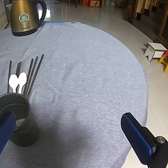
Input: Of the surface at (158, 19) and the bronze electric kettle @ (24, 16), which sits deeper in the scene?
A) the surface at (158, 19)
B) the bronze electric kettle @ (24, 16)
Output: A
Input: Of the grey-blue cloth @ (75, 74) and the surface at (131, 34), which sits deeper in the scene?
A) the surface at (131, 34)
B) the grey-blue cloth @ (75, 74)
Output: A
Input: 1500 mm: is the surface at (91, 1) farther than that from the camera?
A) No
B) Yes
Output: B
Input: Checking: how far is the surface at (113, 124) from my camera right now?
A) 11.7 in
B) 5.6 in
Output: A
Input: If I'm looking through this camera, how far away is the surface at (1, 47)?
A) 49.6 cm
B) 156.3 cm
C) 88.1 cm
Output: A
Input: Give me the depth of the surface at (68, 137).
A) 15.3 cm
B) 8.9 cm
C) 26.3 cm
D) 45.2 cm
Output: C
